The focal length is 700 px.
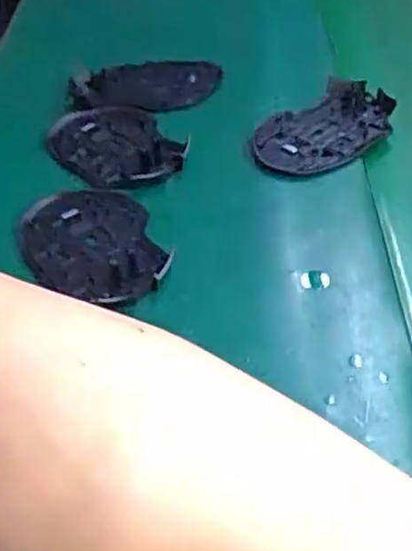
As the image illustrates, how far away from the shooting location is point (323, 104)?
0.496 m

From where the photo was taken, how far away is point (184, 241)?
1.383 feet

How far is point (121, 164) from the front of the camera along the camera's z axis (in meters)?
0.477

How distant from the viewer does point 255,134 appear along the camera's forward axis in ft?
1.565

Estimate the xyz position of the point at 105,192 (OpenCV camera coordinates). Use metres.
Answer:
(-0.064, -0.054, 0.458)

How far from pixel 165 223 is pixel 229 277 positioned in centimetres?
5.8

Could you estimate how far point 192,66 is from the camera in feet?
1.835

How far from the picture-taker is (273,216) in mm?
434

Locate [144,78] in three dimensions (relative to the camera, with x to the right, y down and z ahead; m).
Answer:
(-0.048, -0.157, 0.556)

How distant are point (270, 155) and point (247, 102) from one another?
7.1 centimetres

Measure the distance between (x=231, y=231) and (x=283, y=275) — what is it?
0.048 m

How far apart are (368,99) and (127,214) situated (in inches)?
7.82

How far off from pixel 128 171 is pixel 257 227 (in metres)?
0.104

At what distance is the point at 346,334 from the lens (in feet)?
1.175

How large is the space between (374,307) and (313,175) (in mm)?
116

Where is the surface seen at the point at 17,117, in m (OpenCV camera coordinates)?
(-0.300, -0.255, 1.150)

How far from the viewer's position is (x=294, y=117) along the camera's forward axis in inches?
19.19

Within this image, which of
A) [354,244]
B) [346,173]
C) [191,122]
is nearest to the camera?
[354,244]

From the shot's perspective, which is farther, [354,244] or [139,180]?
[139,180]

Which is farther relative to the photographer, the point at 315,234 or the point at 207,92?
the point at 207,92

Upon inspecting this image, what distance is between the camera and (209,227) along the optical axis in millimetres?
428

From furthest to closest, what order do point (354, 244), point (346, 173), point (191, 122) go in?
1. point (191, 122)
2. point (346, 173)
3. point (354, 244)

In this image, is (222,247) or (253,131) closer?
(222,247)
